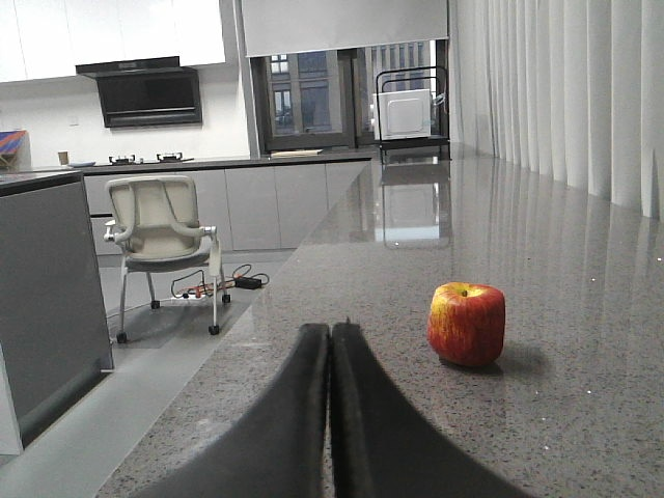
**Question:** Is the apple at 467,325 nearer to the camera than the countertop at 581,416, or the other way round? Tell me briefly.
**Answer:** Closer: the countertop

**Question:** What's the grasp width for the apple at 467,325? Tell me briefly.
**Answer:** Approximately 6.3 centimeters.

